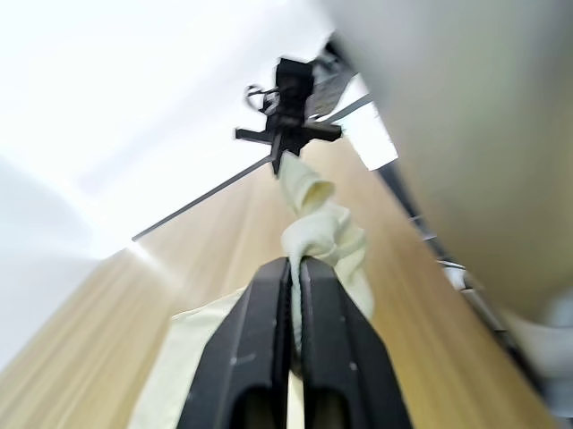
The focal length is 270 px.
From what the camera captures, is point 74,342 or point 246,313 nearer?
point 246,313

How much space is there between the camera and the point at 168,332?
384mm

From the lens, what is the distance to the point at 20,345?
0.627 metres

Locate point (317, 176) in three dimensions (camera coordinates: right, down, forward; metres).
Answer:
(0.013, -0.028, 0.135)

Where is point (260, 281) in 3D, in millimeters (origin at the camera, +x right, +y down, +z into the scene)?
(-9, 14, 78)

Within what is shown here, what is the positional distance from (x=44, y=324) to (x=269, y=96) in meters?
0.795

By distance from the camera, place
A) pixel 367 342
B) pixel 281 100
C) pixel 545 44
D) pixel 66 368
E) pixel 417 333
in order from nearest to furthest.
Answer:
pixel 367 342, pixel 545 44, pixel 417 333, pixel 281 100, pixel 66 368

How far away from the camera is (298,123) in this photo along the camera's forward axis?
330 mm

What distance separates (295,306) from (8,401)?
2.245ft

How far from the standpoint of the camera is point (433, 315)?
236mm

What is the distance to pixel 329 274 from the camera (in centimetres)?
7.8

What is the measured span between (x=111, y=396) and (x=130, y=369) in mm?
34

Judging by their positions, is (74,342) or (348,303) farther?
(74,342)

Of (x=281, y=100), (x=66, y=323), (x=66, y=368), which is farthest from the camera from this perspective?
(x=66, y=323)

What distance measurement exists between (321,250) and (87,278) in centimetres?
95.1

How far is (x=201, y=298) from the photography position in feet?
1.348

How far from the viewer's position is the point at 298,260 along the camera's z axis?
96mm

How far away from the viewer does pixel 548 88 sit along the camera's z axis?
0.115 metres

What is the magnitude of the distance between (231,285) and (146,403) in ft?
0.546

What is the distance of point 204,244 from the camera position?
1.876 ft

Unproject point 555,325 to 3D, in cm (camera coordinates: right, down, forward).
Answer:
(17.4, 6.1, 17.5)

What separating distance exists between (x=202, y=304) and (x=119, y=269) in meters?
0.467

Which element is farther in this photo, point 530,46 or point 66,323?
point 66,323
